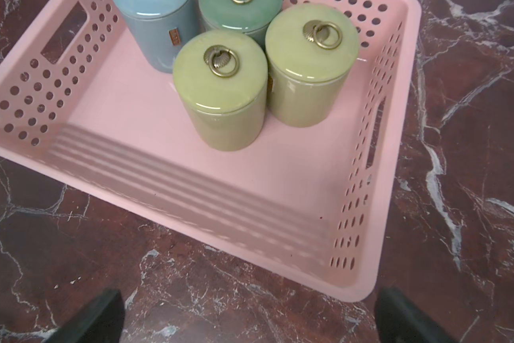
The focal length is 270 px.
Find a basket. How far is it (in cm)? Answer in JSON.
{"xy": [73, 110], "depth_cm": 31.1}
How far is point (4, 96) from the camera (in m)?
0.239
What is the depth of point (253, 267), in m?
0.252
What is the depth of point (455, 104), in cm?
30.1
